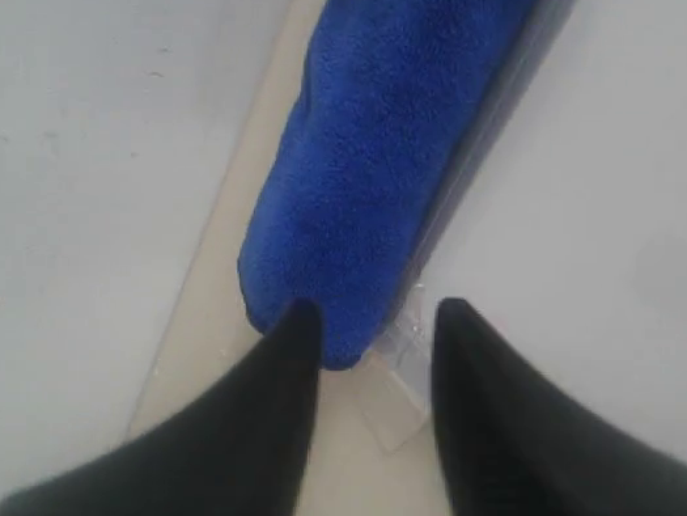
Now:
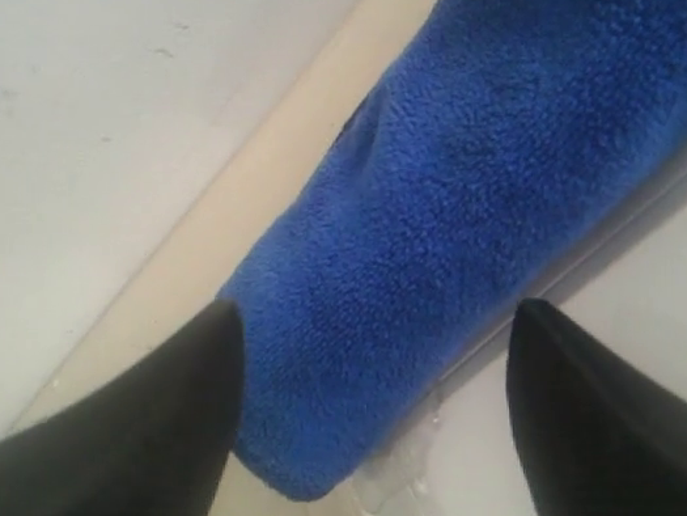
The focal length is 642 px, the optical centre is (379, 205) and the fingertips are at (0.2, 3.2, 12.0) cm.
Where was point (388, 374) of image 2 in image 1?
[363, 252]
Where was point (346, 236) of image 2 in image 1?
[306, 161]
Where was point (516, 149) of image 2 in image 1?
[391, 59]
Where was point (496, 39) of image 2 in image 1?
out of view
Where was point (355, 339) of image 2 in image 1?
[331, 232]
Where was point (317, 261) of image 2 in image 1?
[293, 186]
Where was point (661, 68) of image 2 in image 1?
out of view
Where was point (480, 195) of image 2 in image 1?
[379, 99]
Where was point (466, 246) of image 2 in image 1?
[380, 139]
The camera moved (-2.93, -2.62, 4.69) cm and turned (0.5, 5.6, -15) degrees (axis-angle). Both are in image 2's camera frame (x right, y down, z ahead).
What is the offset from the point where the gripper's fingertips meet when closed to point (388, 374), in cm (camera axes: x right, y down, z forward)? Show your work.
Match in image 1: (363, 252)
Lens distortion: small
With the camera's turn undone = (363, 252) rotated by (-0.5, -5.6, 15) degrees = (288, 244)
Parallax in y = 244 - 374 = -130 px
Pixels from centre = 244 - 205 = 39 px
Depth = (focal length * move down - pixels from centre * move ahead) / parallax = (642 * (-2.62) - 39 * 4.69) / (-130) = (-1682.04 - 182.91) / (-130) = -1864.95 / (-130) = 14.3 cm
Right of the camera = (x - centre x) * depth / focal length = (388 - 379) * 14.3 / 642 = 0.2 cm
Down from the camera = (y - centre y) * depth / focal length = (374 - 205) * 14.3 / 642 = 3.8 cm
From the fingertips = (right, down, depth) - fingertips = (0.2, 3.8, 14.3) - (0.2, 3.2, 12.0) = (0.0, 0.6, 2.3) cm
Would closing now pinch that exact spot? no
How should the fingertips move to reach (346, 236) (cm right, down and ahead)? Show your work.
Match in image 1: (306, 161)
Lens distortion: small
With the camera's turn undone = (306, 161) rotated by (-0.5, -5.6, 15) degrees = (256, 140)
Parallax in y = 140 - 236 = -96 px
Pixels from centre = 140 - 205 = -65 px
Depth = (focal length * move down - pixels from centre * move ahead) / parallax = (642 * (-2.62) - (-65) * 4.69) / (-96) = (-1682.04 - (-304.85)) / (-96) = -1377.19 / (-96) = 14.3 cm
Right of the camera = (x - centre x) * depth / focal length = (346 - 379) * 14.3 / 642 = -0.7 cm
Down from the camera = (y - centre y) * depth / focal length = (236 - 205) * 14.3 / 642 = 0.7 cm
From the fingertips = (right, down, depth) - fingertips = (-0.7, 0.7, 14.3) - (0.2, 3.2, 12.0) = (-0.9, -2.5, 2.3) cm
Would closing now pinch that exact spot? no
